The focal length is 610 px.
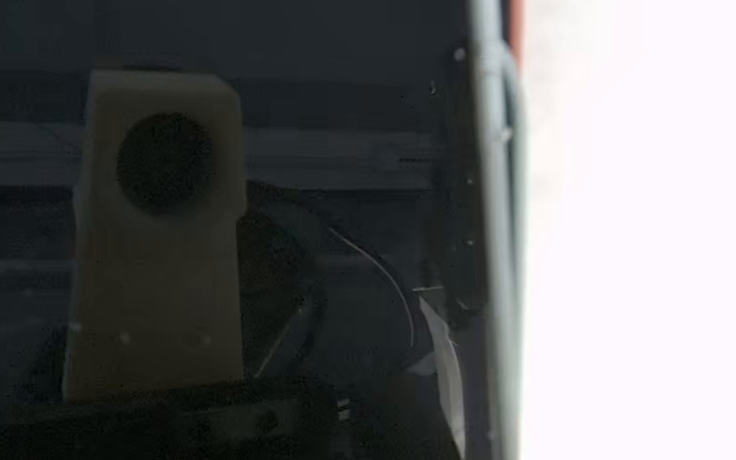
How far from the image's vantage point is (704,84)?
12.5 centimetres

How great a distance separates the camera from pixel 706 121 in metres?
0.125

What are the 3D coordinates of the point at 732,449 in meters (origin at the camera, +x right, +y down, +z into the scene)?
(0.073, 0.043, 0.134)

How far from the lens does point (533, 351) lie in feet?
0.389

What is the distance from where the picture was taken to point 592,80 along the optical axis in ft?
0.388

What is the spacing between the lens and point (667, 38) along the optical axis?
0.400 feet

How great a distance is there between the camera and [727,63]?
12.6cm

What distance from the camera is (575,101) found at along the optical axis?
0.118 metres

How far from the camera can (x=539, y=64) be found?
11.5 cm

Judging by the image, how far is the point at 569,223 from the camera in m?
0.119
